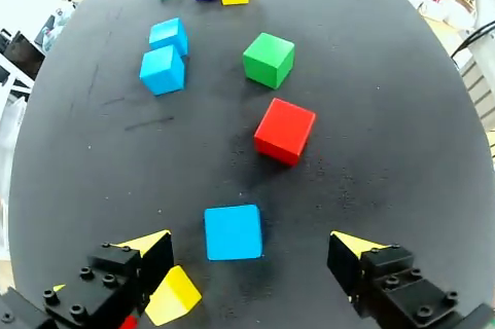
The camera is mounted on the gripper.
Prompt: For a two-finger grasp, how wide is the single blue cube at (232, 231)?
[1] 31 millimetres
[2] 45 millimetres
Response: 1

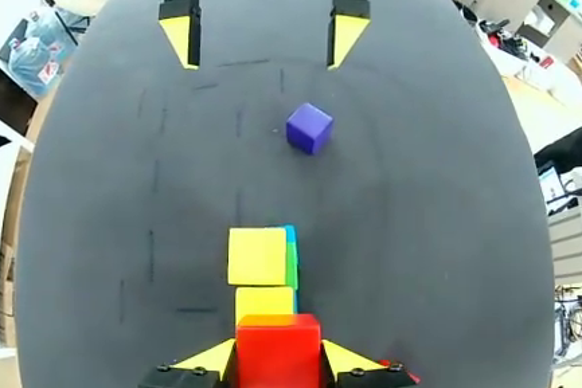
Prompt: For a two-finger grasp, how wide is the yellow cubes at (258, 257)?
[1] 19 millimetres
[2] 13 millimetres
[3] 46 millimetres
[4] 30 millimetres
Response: 4

